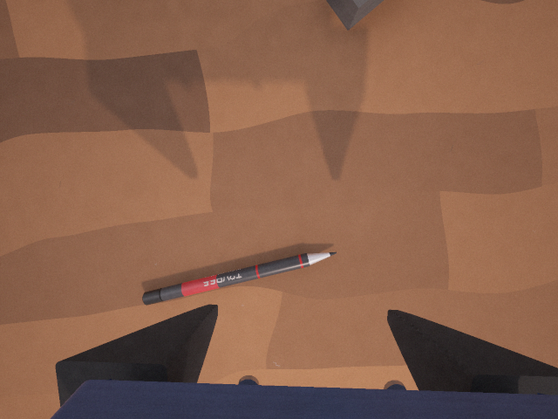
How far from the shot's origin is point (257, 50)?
162mm

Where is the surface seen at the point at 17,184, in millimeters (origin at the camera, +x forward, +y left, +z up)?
(173, 170, 16)

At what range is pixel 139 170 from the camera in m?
0.17

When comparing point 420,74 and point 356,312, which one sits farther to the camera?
point 356,312

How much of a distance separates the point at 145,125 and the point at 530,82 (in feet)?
0.79

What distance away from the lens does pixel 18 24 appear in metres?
0.16

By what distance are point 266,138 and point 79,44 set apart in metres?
0.13

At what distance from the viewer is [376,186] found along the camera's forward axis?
0.17 meters

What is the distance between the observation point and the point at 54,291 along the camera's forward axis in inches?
7.21

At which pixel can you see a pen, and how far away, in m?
[233, 278], 0.172 m

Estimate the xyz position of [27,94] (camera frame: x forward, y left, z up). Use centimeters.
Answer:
(16.6, 15.6, 7.1)

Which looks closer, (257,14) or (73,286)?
(257,14)

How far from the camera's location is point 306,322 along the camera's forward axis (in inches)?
7.29

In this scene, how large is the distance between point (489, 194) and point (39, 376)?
33.5 cm

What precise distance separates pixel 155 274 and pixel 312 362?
126 mm

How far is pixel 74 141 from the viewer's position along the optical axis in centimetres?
16.9

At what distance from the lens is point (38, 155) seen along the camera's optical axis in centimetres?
17.1
